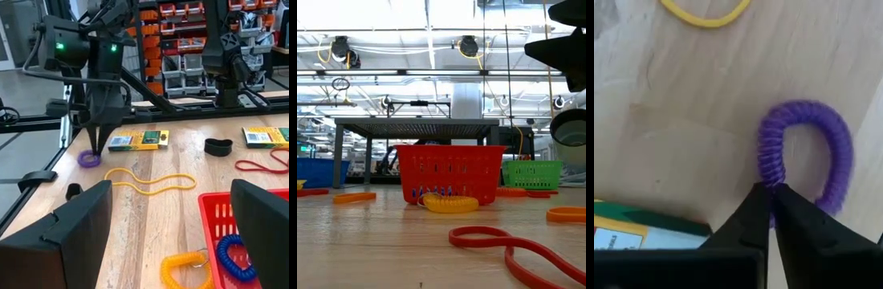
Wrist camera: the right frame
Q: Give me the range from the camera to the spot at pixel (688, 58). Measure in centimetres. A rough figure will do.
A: 9 cm
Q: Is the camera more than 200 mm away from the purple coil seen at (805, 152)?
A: no
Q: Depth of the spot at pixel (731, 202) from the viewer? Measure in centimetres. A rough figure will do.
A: 11 cm
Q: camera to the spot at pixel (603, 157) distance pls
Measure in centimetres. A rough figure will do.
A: 9 cm
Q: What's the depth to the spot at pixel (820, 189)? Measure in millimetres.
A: 116 mm
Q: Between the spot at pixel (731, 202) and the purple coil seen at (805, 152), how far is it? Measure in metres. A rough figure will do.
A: 0.04 m
